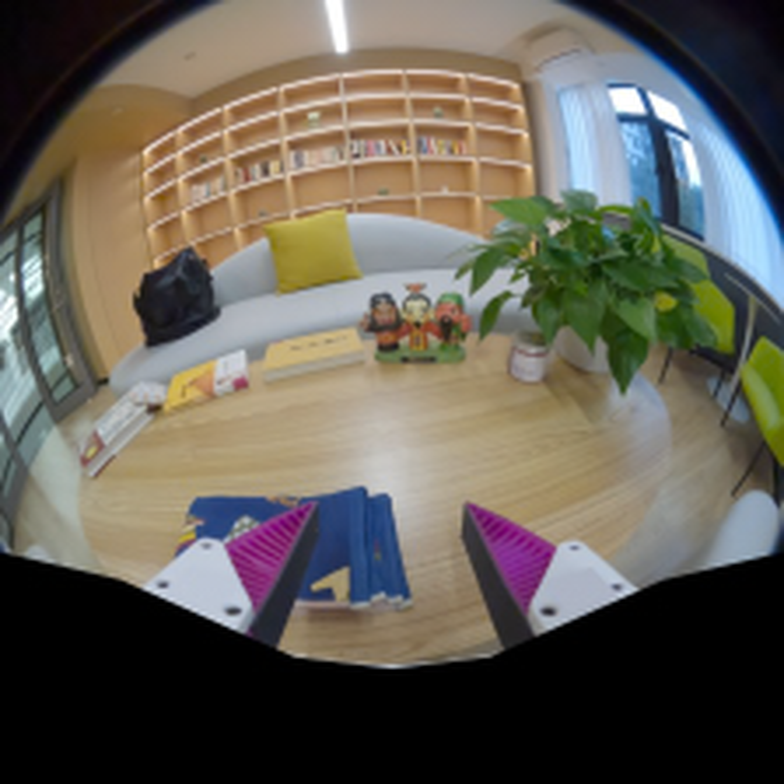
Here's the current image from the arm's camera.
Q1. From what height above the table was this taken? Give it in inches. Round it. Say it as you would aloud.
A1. eleven inches

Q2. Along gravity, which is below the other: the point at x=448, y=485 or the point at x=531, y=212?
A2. the point at x=448, y=485

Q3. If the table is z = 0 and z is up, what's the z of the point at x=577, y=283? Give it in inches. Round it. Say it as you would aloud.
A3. eight inches

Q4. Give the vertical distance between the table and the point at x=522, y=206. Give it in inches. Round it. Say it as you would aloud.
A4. twelve inches

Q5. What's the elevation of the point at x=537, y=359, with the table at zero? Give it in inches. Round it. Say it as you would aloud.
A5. two inches

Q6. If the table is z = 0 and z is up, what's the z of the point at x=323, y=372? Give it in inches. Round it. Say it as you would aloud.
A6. zero inches

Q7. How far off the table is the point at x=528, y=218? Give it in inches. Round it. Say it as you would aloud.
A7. eleven inches

